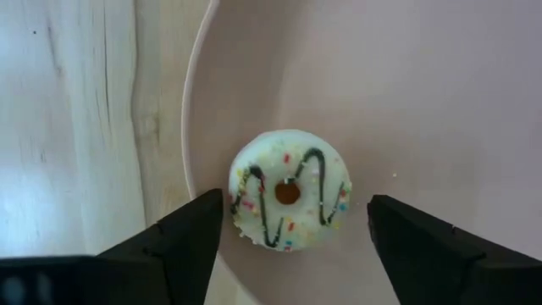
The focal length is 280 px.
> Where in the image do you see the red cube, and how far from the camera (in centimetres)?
not in the image
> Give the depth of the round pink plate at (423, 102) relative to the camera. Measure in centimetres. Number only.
10.2
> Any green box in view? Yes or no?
no
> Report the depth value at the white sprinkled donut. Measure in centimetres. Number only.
9.2
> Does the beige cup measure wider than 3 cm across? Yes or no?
beige cup not visible
